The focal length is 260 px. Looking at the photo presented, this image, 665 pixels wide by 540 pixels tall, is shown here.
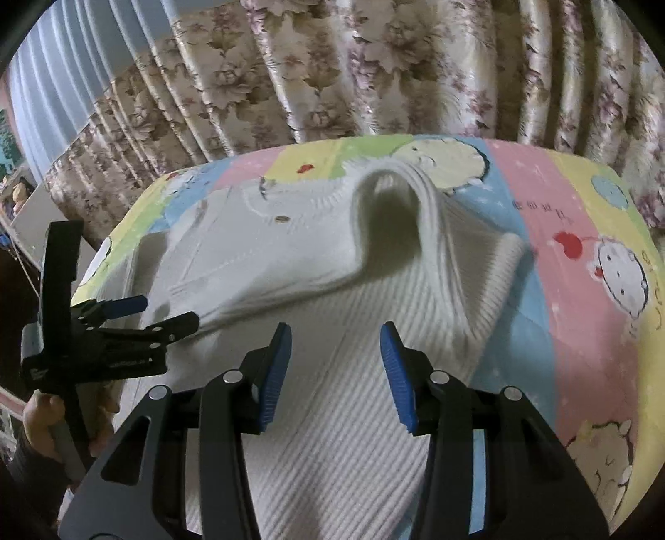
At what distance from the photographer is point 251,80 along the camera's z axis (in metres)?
0.553

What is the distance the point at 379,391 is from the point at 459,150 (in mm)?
332

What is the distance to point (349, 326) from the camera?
0.182 m

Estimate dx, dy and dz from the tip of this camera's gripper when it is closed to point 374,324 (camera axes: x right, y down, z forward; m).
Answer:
(0.029, 0.005, 0.050)

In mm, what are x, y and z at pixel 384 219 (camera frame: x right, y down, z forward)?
(48, -43, 232)

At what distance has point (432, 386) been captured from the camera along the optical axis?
0.070 metres

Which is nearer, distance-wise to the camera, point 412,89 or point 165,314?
point 165,314

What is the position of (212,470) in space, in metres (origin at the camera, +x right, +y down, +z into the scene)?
(-0.027, 0.045, 0.039)

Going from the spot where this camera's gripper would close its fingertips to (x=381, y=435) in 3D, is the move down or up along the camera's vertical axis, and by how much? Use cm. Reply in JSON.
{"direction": "down", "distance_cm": 6.7}

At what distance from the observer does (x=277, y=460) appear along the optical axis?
12.9 centimetres

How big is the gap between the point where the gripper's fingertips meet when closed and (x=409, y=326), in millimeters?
68

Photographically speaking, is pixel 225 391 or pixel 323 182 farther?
pixel 323 182

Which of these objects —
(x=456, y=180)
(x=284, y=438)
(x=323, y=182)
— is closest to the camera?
(x=284, y=438)

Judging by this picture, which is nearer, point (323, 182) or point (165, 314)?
point (165, 314)

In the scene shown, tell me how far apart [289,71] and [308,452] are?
2.215 feet

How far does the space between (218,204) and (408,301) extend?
297mm

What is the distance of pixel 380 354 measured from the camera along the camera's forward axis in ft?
0.535

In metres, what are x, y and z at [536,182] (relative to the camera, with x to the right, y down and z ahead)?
(0.261, -0.107, 0.239)

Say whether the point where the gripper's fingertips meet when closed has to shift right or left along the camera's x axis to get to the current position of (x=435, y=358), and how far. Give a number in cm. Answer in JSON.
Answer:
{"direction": "right", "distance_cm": 6.7}

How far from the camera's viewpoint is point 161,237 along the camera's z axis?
0.334 metres

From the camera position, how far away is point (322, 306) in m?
0.199

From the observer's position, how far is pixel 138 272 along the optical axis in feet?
0.910

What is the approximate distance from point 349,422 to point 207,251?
243 mm

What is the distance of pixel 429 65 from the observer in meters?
0.412

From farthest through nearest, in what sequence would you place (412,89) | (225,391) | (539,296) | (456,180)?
1. (412,89)
2. (456,180)
3. (539,296)
4. (225,391)

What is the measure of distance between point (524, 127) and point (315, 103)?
50.9 cm

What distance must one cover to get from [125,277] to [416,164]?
0.415 metres
